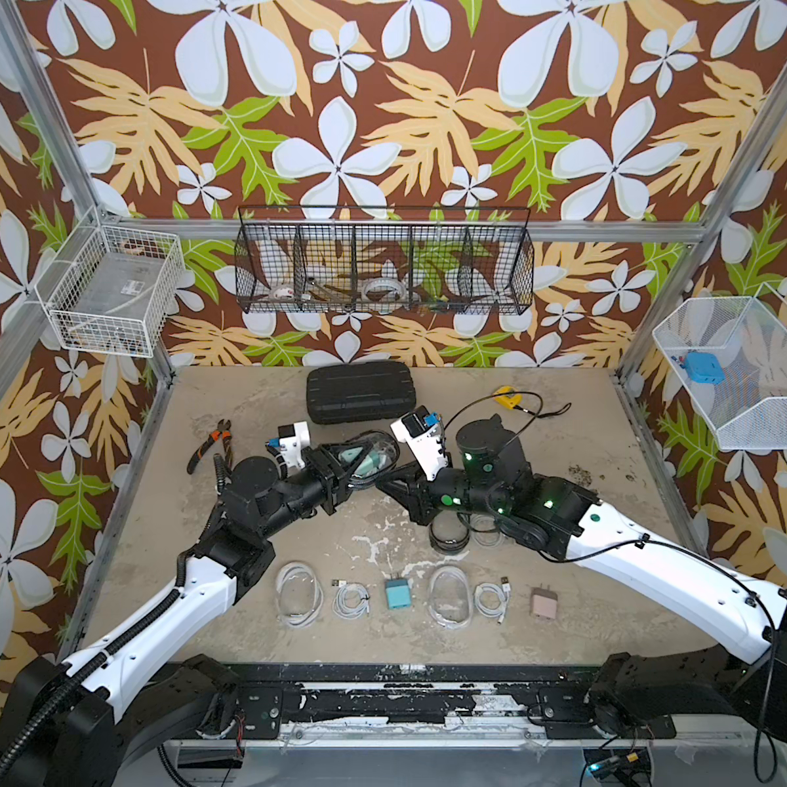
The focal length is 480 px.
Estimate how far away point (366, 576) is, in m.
0.90
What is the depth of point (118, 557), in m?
0.94
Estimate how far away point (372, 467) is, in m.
0.72
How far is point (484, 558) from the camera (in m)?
0.92
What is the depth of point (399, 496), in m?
0.68
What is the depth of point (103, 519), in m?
1.00
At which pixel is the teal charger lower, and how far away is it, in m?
(398, 591), 0.864 m
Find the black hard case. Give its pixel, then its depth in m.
(335, 393), 1.117 m
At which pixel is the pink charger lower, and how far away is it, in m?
(544, 601), 0.855 m
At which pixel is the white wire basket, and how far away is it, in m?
(114, 290), 0.870 m
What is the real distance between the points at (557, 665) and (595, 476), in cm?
41.0
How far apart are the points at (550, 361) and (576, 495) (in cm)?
79.4
